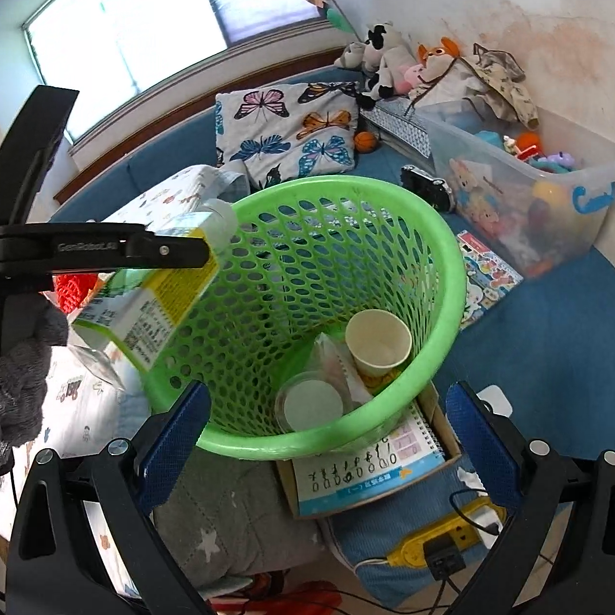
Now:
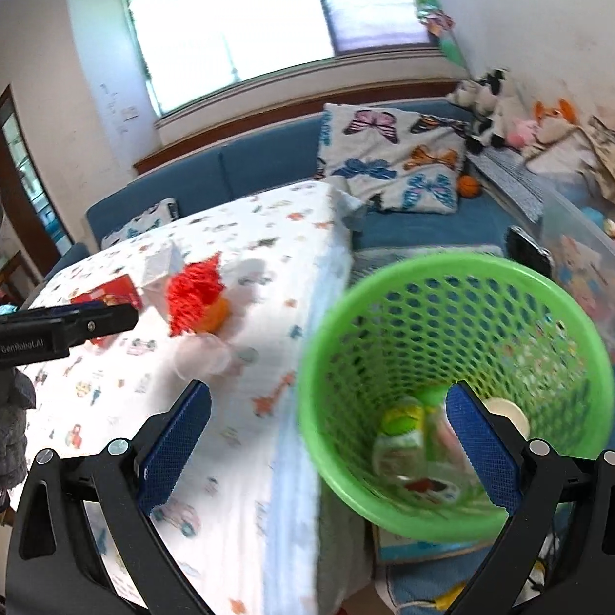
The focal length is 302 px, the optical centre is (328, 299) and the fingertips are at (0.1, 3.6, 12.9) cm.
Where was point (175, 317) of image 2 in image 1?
[62, 304]
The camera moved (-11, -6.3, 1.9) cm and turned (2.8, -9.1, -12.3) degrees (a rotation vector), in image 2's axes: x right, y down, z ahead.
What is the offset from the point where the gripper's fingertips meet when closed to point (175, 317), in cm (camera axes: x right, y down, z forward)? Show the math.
Match in image 1: (62, 304)
Lens distortion: too large to triangulate
Estimated depth: about 27.6 cm
Right of the camera: about -15.5 cm
Down from the camera: about 1.9 cm
From the fingertips = (right, down, depth) - fingertips = (-15.5, 1.9, 27.6) - (0.1, 3.6, 12.9) = (-15.6, -1.7, 14.7) cm
Would the fingertips close on that exact spot? no
